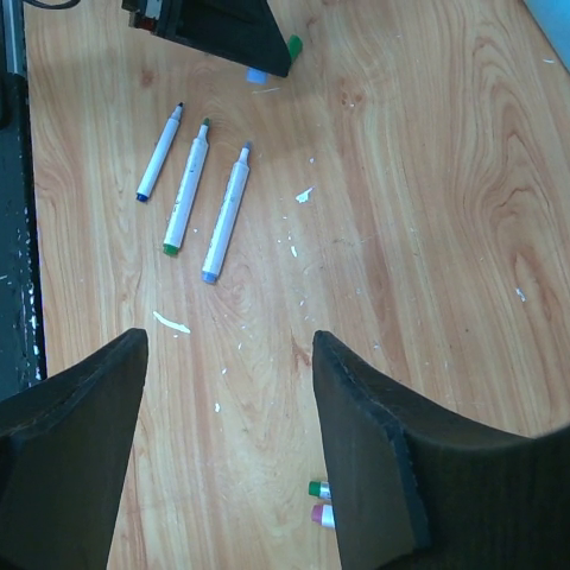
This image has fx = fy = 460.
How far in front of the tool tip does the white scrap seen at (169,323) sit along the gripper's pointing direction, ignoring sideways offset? Around 12.2 cm.
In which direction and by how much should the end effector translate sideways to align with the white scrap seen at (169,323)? 5.4 cm left.
